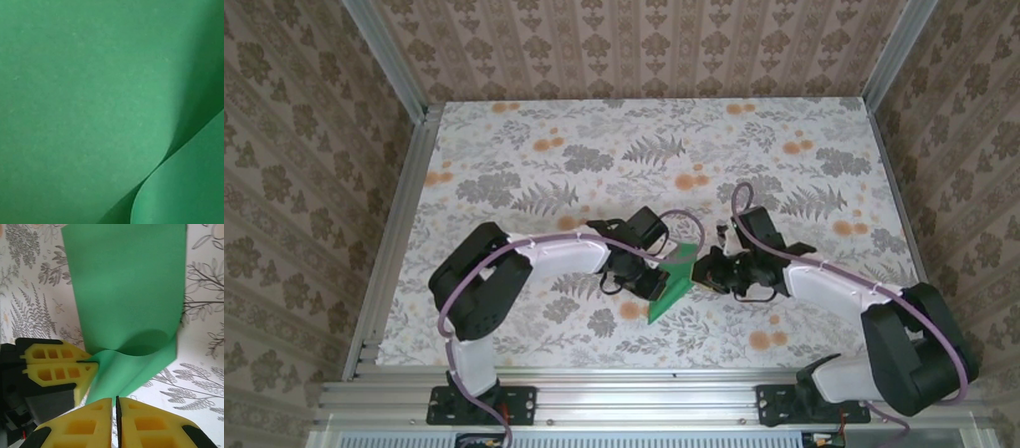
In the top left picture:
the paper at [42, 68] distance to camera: 8 centimetres
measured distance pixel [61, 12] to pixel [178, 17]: 2 centimetres
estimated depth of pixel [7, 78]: 8 centimetres
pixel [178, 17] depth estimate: 9 centimetres
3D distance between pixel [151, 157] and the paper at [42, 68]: 3 centimetres
